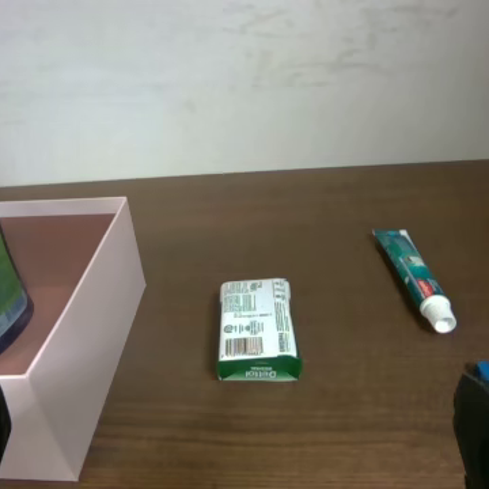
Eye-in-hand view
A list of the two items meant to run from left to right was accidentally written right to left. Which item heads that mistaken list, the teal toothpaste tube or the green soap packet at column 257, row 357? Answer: the teal toothpaste tube
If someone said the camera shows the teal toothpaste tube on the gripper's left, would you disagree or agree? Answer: disagree
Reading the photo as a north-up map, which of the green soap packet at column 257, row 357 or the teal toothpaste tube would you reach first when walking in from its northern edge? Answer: the teal toothpaste tube
